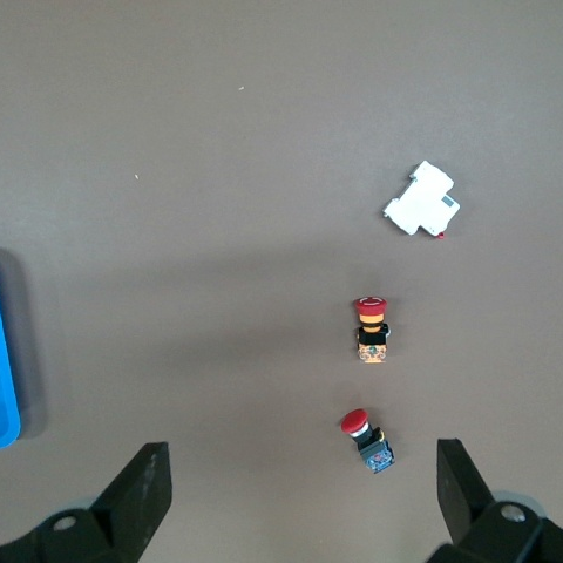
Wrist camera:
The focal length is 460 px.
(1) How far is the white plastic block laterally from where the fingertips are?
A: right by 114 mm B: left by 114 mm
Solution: A: right by 114 mm
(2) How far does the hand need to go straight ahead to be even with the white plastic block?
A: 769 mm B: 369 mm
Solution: B: 369 mm
